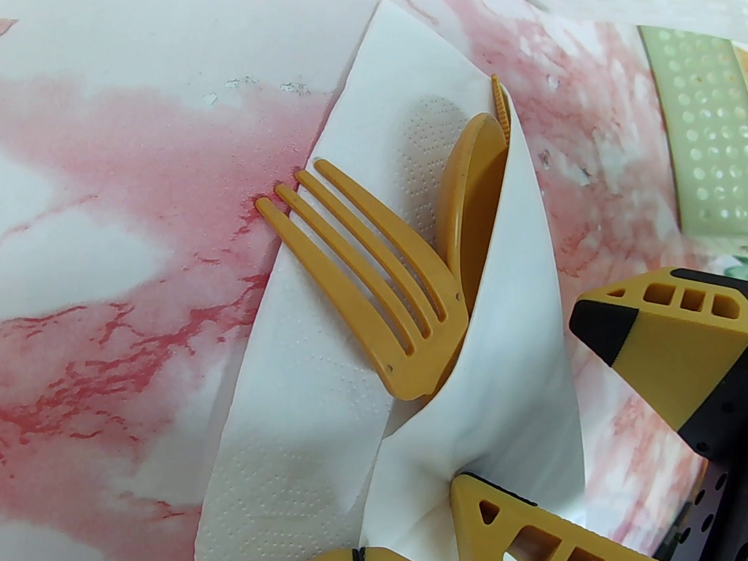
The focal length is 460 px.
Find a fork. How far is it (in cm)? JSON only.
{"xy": [409, 356], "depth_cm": 8.6}
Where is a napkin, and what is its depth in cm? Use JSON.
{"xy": [306, 425], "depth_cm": 8.5}
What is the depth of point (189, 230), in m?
0.070
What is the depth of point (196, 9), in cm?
6.3
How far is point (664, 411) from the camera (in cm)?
13.0
